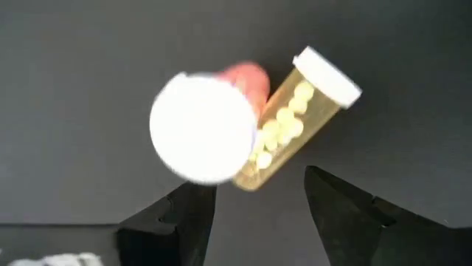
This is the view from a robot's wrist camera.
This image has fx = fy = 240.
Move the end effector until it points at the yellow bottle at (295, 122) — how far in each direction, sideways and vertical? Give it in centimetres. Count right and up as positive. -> (+1.3, +2.7)
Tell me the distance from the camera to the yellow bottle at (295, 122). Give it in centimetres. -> 9.4
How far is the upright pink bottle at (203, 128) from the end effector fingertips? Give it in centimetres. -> 5.7
